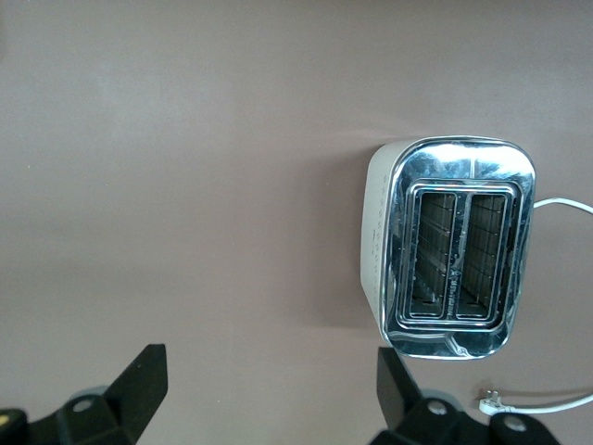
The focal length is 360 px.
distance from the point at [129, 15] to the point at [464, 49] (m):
0.482
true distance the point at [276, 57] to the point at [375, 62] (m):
0.143
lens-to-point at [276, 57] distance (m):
0.515
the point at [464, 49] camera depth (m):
0.507
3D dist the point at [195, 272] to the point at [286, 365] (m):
0.222
